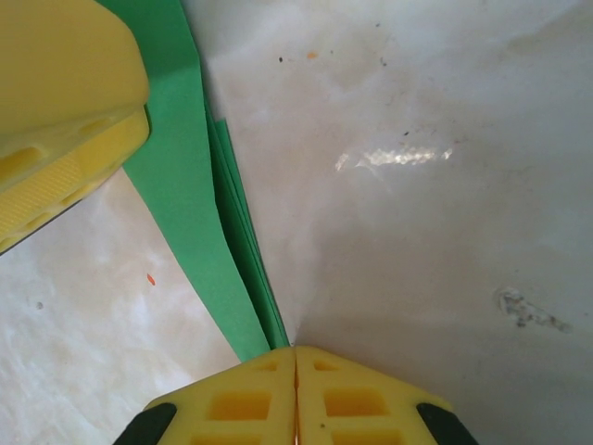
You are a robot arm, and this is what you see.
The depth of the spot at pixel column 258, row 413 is 0.07 m.
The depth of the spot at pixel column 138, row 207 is 0.11 m.
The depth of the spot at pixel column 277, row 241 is 0.09 m.
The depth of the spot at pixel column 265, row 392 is 0.07 m.
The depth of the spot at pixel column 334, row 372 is 0.07 m.
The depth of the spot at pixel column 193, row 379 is 0.12 m.
